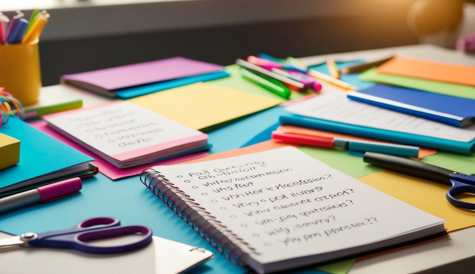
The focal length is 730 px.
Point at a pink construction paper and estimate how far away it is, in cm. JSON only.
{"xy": [108, 166], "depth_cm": 62.2}
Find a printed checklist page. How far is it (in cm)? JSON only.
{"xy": [293, 203], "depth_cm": 54.0}
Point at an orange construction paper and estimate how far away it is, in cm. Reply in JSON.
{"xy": [335, 135], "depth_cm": 68.6}
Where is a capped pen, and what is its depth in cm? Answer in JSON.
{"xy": [345, 143], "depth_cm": 65.0}
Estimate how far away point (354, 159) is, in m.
0.63
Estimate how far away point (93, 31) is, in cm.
118.0
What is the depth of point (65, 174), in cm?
59.4
